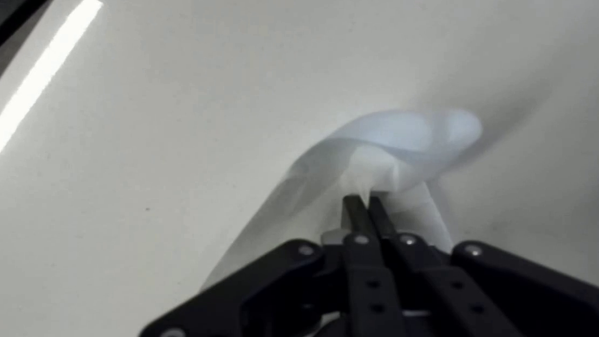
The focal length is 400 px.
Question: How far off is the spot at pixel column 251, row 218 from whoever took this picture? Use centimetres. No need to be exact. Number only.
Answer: 18

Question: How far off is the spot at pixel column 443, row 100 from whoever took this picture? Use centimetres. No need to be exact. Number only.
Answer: 17

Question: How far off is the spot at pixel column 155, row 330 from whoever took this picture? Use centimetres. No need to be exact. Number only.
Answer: 9

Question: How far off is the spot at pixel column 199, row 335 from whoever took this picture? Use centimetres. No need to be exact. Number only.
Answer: 8

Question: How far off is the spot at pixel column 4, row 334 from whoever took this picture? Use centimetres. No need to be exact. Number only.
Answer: 18

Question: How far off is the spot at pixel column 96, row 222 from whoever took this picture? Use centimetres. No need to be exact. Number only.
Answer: 18

